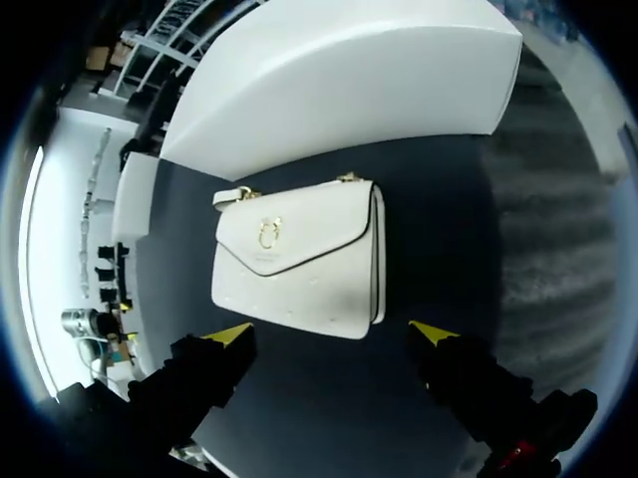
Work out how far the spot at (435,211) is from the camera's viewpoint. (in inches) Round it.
The depth is 7 in.
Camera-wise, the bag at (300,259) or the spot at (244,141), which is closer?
The nearer one is the bag at (300,259).
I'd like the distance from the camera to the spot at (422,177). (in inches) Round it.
8 in, roughly.
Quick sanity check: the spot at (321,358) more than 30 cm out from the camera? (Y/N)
N
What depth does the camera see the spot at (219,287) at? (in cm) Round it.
Close to 23 cm.
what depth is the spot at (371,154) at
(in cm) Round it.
22 cm, roughly.
